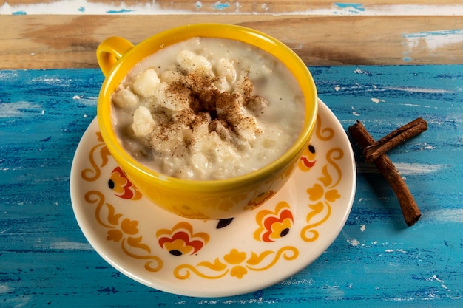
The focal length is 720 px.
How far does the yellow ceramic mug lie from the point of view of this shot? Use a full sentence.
The yellow ceramic mug has a depth from the camera of 13.7 inches.

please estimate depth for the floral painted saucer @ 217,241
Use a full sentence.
Looking through the camera, the floral painted saucer @ 217,241 is about 15.1 inches away.

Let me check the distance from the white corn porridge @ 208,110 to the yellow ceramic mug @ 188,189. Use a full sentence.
Taking depth into account, the white corn porridge @ 208,110 and the yellow ceramic mug @ 188,189 are 2.5 inches apart.

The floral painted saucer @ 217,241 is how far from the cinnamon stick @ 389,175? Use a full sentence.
The direct distance between the cinnamon stick @ 389,175 and the floral painted saucer @ 217,241 works out to 4.4 inches.

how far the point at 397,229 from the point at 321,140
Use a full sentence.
The distance separating the point at 397,229 and the point at 321,140 is roughly 2.6 inches.

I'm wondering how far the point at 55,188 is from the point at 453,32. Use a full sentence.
The point at 453,32 and the point at 55,188 are 12.4 inches apart.

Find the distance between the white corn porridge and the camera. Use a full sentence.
The white corn porridge sits 15.6 inches from the camera.

